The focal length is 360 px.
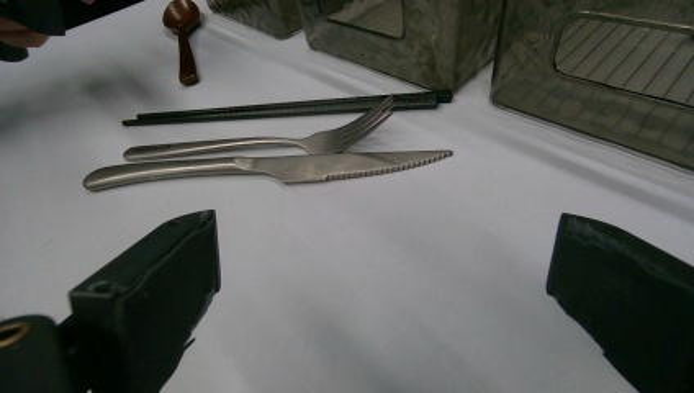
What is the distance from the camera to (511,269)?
149mm

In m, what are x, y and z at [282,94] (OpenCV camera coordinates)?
(-0.048, -0.079, 0.269)

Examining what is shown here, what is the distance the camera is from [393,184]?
0.19 metres

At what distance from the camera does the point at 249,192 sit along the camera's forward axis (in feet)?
0.67

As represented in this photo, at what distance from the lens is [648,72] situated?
17.8 cm

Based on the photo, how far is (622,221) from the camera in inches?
6.10

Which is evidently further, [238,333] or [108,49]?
[108,49]

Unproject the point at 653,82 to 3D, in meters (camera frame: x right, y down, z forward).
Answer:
(0.149, -0.056, 0.171)

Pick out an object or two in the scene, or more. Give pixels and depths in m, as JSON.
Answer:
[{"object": "knife", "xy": [270, 167], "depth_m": 0.210}]

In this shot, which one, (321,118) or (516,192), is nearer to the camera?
(516,192)

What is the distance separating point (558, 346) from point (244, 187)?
0.17 metres

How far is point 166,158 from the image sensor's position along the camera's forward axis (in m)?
0.24

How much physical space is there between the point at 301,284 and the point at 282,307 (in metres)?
0.01

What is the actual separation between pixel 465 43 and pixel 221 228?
0.589ft

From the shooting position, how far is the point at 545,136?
196 mm

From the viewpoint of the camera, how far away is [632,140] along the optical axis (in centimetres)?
17.4

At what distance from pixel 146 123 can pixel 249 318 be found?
19.7 cm
